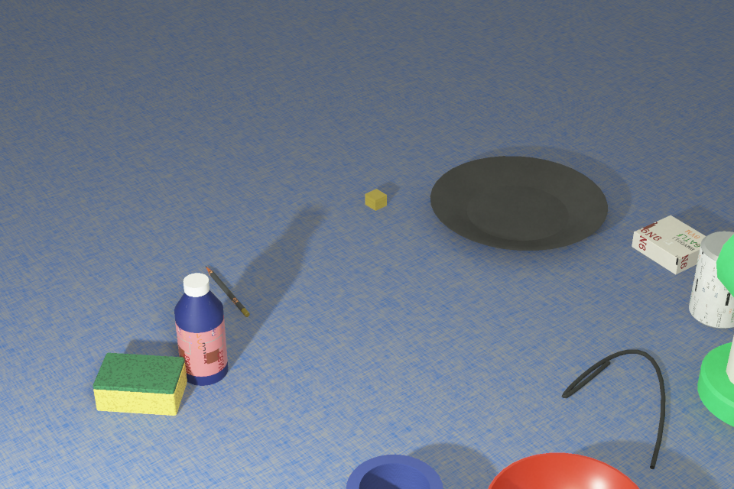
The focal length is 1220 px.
**Question:** Are the camera and the sponge at column 140, row 383 separated by more than 0.76 metres? Yes or no?
**Answer:** Yes

**Question:** I'm wondering how far the pen at column 228, row 293 is from the bottle at column 201, row 332.
**Answer:** My estimate is 0.20 metres.

**Question:** How far do you reckon the spot at pixel column 48, row 279 is from the sponge at column 140, row 383?
**Answer:** roughly 0.32 metres

**Question:** Which of the two, the spot at pixel column 82, row 396 or the spot at pixel column 701, row 211, is further from the camera?
**Answer:** I'd go with the spot at pixel column 701, row 211.

